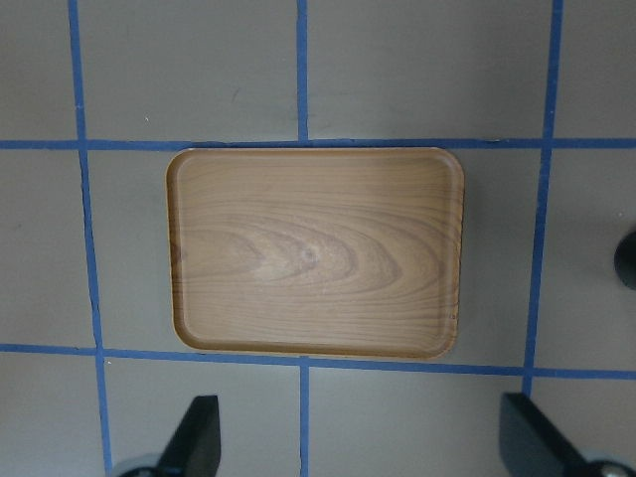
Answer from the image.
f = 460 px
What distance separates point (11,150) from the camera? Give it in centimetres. 51.0
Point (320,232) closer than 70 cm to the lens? yes
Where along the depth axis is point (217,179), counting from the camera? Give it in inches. 19.3
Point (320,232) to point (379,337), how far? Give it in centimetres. 13.2
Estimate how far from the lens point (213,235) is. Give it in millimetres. 501
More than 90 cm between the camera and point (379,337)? no
